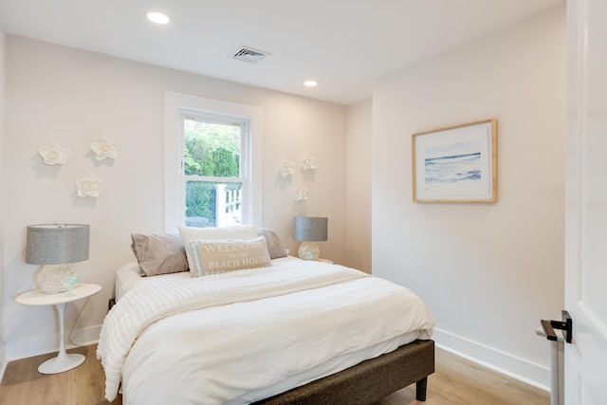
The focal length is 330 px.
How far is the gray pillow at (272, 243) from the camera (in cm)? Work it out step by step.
Edge pixels: (264, 228), (279, 258)
Real size ≈ 32.7 cm
Apparent size = √((279 − 264)² + (258 − 228)²) = 34 px
Depth = focal length × real size / apparent size = 330 × 32.7 / 34 = 317.4 cm
